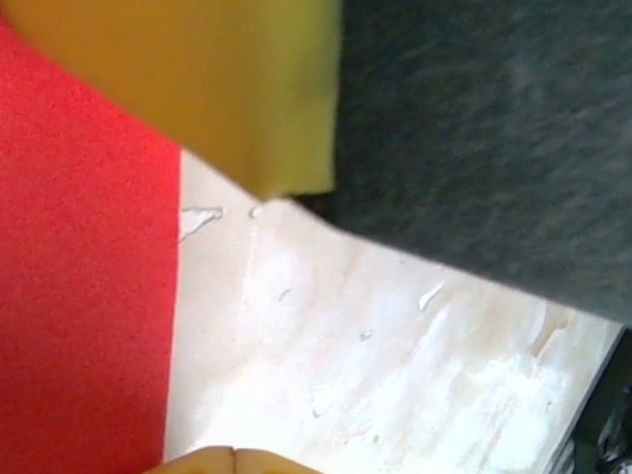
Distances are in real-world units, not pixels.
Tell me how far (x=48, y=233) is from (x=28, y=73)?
17mm

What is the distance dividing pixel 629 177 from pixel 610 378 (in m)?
0.30

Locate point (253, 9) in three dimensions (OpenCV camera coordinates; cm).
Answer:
(-0.4, -1.3, 3.9)

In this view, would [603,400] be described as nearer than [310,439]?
No

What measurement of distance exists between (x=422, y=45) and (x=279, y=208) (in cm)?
6.7

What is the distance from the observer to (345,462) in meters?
0.14

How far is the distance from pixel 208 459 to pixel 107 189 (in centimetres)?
3.7

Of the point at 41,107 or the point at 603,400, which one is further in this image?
the point at 603,400

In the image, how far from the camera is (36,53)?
0.07 m

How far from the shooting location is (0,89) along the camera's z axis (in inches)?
2.47

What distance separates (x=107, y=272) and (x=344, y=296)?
0.06 m

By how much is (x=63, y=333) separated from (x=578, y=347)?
238 mm

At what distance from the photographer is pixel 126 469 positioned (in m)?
0.09

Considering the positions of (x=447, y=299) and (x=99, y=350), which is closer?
(x=99, y=350)

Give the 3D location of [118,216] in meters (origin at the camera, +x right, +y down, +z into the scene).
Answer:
(-0.024, -0.002, 0.078)

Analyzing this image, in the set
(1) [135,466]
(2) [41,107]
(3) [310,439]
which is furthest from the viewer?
(3) [310,439]

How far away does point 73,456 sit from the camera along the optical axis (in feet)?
0.26

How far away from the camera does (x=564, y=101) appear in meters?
0.04

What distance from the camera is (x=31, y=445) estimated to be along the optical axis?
0.242 ft

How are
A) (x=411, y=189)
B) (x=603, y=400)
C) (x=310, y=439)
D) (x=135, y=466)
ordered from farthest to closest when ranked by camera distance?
(x=603, y=400)
(x=310, y=439)
(x=135, y=466)
(x=411, y=189)

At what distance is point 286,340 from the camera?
114mm

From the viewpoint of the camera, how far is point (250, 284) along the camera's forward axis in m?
0.10

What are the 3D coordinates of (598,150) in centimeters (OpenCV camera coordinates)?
(1.6, -0.5, 4.0)
